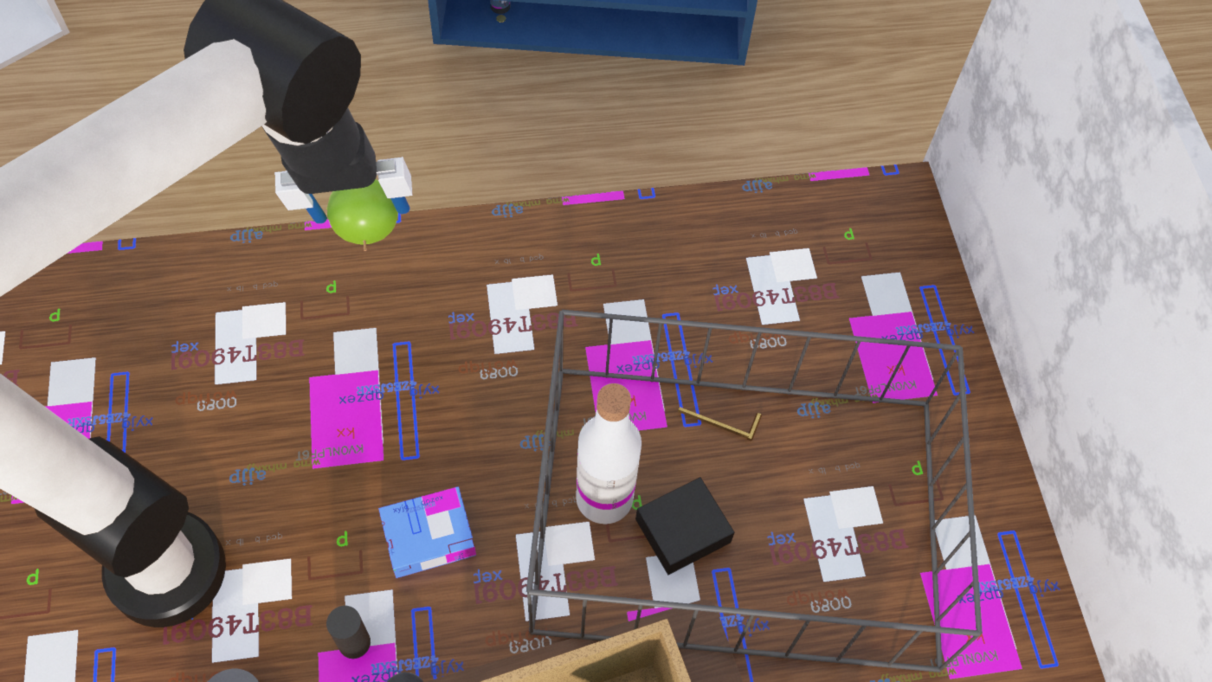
> I'd like the distance from the camera to the hex key at (723, 426). Round it.
about 1.3 m
> Please report the distance between the lens and the bottle at (608, 458). Round it.
about 1.1 m
> So how far is the hex key at (723, 426) from the point at (602, 596)? Round it.
about 0.3 m
> camera to the box at (684, 525) distance pls
Round it.
about 1.2 m
> Is the point at (120, 519) nearer to the camera than the point at (561, 348), or the other way round?
the point at (120, 519)
> If I drew a straight line from the point at (589, 541) to the point at (100, 234), how long would it be? Round it.
about 1.5 m
> How far back from the lens is the point at (141, 534)? Round it.
about 1.0 m
> Is the point at (589, 541) more distant from the camera than 0.5 m? Reply YES or NO.
YES
